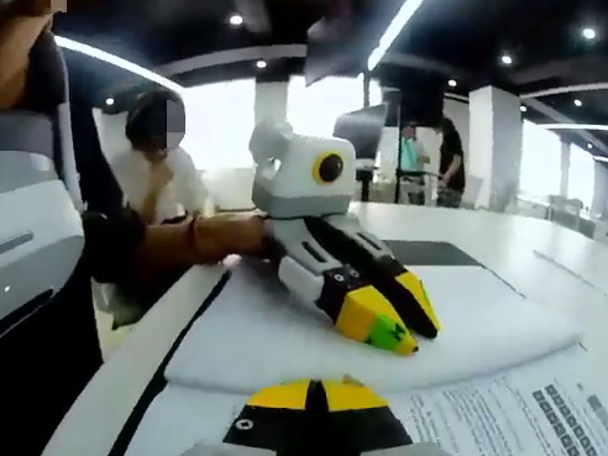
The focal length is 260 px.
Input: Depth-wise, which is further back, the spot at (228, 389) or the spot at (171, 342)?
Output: The spot at (171, 342).
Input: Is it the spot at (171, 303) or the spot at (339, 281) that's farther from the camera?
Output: The spot at (171, 303).
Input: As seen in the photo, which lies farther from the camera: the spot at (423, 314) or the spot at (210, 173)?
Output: The spot at (210, 173).
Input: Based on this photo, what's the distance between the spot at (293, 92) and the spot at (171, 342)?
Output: About 479.3 centimetres.
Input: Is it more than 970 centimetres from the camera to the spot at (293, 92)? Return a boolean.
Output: False
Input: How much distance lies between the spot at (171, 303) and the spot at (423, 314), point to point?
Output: About 21.2 centimetres.
